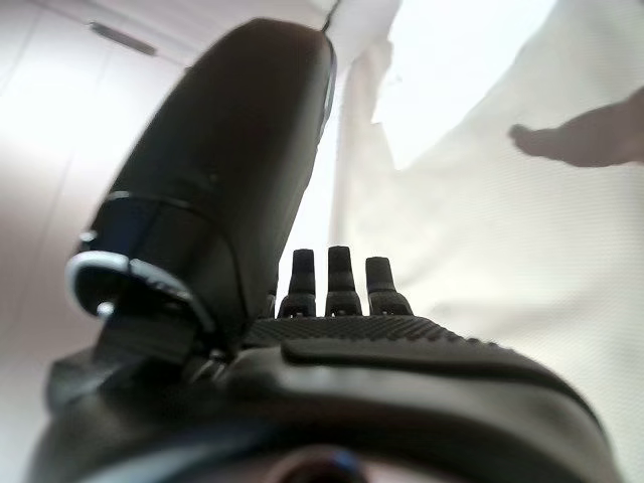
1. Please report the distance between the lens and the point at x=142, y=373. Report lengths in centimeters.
5.3 cm from the camera.
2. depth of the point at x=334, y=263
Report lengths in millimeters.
That's 161 mm.
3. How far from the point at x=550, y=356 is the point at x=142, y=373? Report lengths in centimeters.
34.2 cm or so.
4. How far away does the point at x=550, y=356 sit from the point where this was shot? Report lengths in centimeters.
It's about 27.4 cm away.
